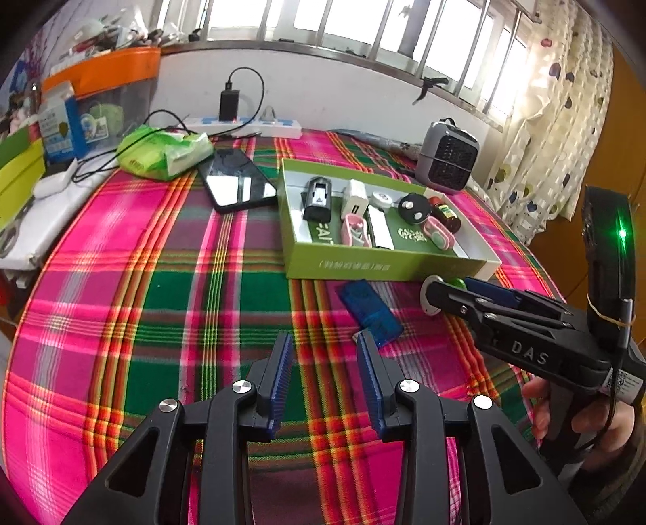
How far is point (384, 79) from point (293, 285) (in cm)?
60.5

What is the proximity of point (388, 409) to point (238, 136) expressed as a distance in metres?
0.503

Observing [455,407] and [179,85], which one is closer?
[455,407]

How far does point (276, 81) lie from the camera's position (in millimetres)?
452

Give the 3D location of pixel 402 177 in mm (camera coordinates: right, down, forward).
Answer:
(147, -178, 414)

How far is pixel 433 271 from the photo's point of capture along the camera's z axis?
0.213 m

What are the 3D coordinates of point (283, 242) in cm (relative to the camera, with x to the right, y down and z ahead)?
(-3.2, -2.7, 20.4)

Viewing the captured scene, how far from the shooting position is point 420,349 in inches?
6.91

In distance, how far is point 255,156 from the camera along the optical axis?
1.129 ft

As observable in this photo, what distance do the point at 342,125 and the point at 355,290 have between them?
1.786ft

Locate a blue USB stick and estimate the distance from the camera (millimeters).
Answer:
(370, 311), 176 millimeters

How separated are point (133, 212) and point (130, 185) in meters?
0.072

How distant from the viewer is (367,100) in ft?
1.691

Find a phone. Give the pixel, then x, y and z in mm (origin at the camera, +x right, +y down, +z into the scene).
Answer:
(238, 180), at (-99, -113, 270)

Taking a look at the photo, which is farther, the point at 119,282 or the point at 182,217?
the point at 182,217

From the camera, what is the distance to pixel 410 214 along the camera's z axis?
0.290 m

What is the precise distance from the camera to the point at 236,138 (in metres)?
0.407

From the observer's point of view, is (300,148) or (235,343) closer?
(235,343)

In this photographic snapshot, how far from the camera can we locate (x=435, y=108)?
1.754 feet
